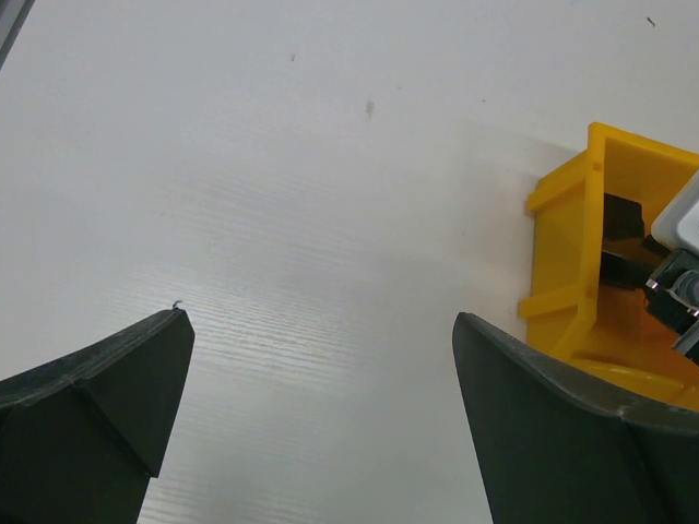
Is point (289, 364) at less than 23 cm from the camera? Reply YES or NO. NO
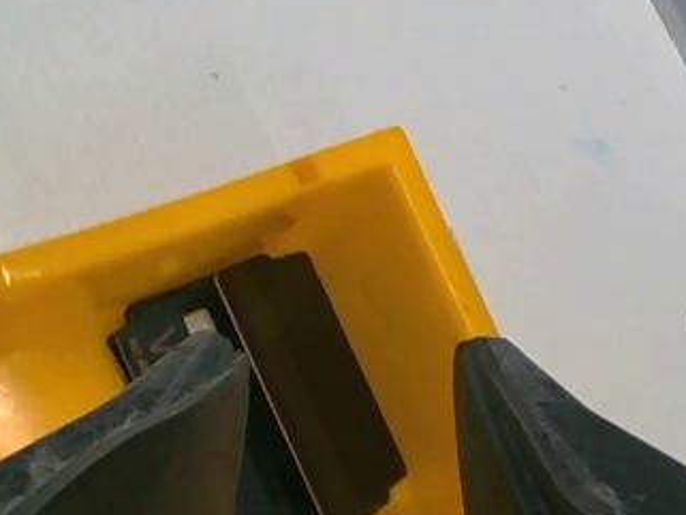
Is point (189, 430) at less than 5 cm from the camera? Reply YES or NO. NO
